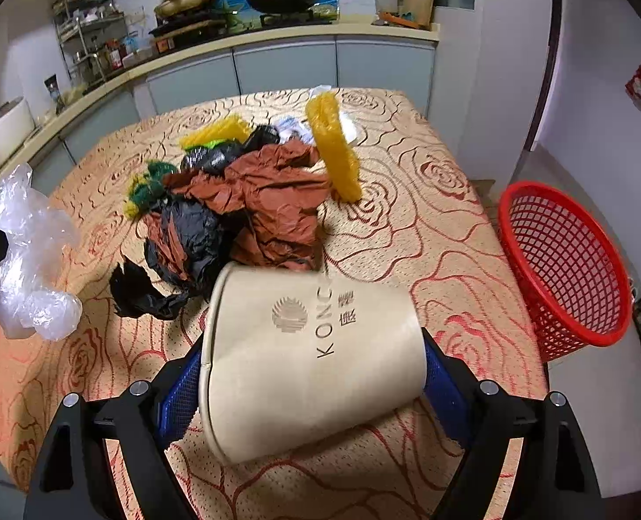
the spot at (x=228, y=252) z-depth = 0.142 m
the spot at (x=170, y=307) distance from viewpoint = 0.133 m
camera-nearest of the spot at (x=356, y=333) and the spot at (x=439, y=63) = The spot at (x=356, y=333)
